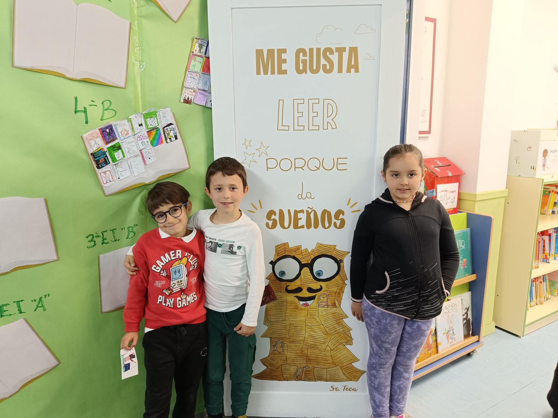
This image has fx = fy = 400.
Query: If I'm looking through this camera, how far away is the book cover with rabbit?
Result: From the viewpoint of this photo, the book cover with rabbit is 228 cm away.
Query: When you look at this picture and think about how far things are from the camera, which would you say is nearer, the bookshelf at 476,295 or the white long sleeve shirt?
Result: Of the two, the bookshelf at 476,295 and the white long sleeve shirt, the one nearest the camera is the white long sleeve shirt.
Query: Report the depth value at pixel 108,170.
Result: Along the camera's viewing axis, pixel 108,170 is 156 cm out.
Query: What's the camera depth reading for pixel 52,327?
Result: Pixel 52,327 is at a depth of 146 cm.
Query: How far does the camera sit from pixel 225,238?
Result: The z-distance from the camera to pixel 225,238 is 161 cm.
Query: If you stretched a string from pixel 108,170 straight to the bookshelf at 476,295, how long would it be?
Result: As the crow flies, pixel 108,170 to the bookshelf at 476,295 is 212 cm.
Query: I'd like to know the distance between the white long sleeve shirt at 232,264 and the book cover with rabbit at 449,325.
Result: As the crow flies, the white long sleeve shirt at 232,264 to the book cover with rabbit at 449,325 is 140 cm.
